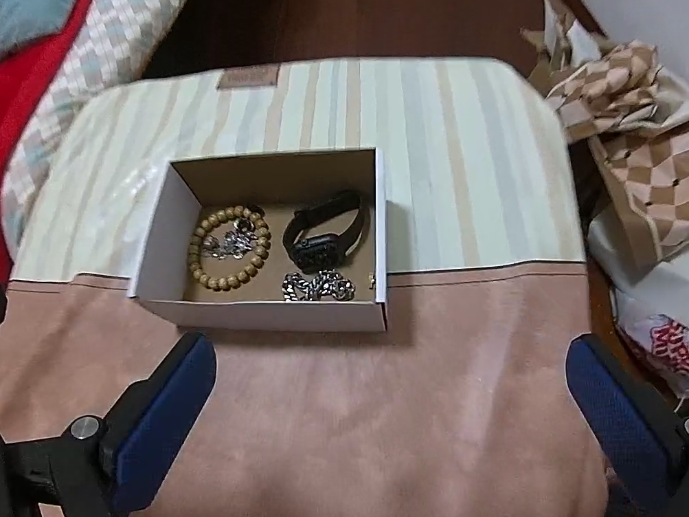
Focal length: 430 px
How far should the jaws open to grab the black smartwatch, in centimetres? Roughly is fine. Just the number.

7

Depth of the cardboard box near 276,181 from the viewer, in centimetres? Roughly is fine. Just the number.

34

